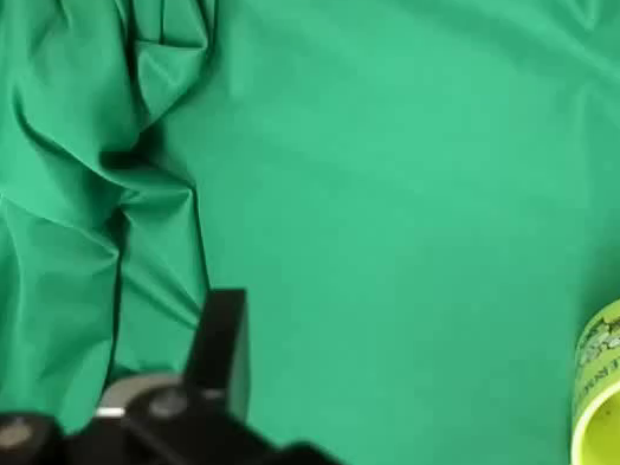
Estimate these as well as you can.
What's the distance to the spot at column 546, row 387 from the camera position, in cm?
Approximately 47.5 cm.
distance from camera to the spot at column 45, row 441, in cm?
Approximately 10.6 cm.
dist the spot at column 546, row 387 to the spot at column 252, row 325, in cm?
Approximately 17.1 cm.
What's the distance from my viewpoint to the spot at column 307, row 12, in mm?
Approximately 461 mm.
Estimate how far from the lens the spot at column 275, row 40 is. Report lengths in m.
Approximately 0.471 m.
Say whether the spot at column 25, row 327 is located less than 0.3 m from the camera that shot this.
No.
